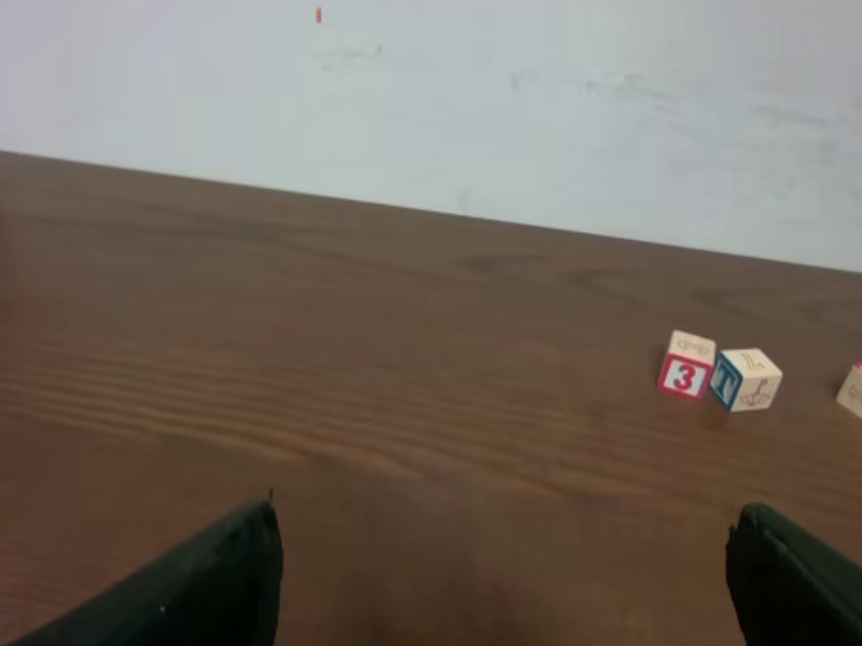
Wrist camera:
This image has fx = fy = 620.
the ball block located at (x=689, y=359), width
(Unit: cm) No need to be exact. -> roughly 3 centimetres
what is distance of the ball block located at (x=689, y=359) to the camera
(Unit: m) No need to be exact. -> roughly 0.39 metres
